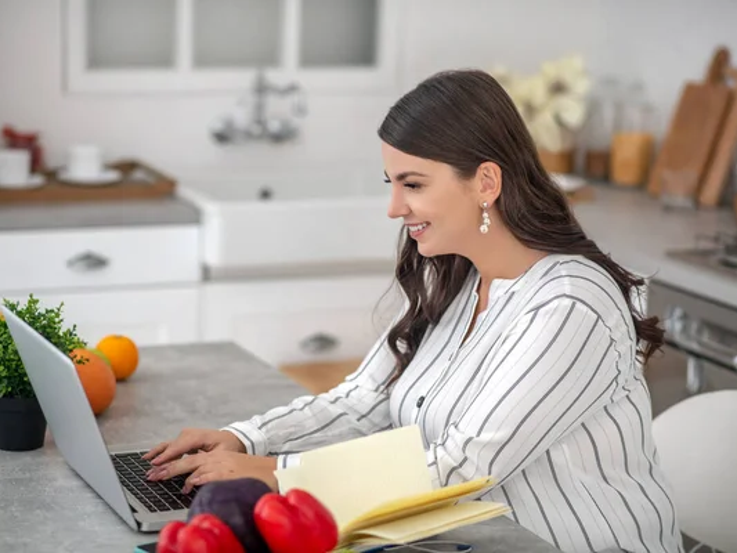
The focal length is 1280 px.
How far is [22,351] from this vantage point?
1.76m

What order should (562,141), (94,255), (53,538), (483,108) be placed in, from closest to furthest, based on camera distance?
(53,538) → (483,108) → (94,255) → (562,141)

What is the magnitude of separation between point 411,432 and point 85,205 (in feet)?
8.06

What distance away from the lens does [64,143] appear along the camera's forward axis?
4.23 meters

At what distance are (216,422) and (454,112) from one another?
63 centimetres

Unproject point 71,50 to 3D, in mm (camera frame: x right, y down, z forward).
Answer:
(-969, -737, 4153)

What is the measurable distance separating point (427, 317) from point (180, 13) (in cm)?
241

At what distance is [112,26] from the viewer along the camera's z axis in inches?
168

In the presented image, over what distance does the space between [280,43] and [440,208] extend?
2.65 m

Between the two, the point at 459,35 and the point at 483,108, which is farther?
the point at 459,35

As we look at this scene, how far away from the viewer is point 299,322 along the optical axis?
401 centimetres

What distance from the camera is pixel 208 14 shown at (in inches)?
172

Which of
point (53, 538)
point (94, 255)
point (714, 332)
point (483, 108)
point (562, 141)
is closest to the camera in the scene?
point (53, 538)

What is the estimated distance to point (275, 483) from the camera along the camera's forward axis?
1767 millimetres

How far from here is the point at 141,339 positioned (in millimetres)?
3811

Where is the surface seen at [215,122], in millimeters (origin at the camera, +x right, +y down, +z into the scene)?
(-526, -529, 4373)

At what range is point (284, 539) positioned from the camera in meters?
1.33

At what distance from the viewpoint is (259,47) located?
14.7ft

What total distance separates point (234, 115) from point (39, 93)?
66 cm

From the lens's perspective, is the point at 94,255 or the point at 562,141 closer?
the point at 94,255

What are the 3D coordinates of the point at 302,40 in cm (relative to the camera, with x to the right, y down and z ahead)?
(-24, -84, 453)

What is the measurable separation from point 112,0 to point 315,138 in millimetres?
854

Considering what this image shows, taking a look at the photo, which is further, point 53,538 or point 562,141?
point 562,141
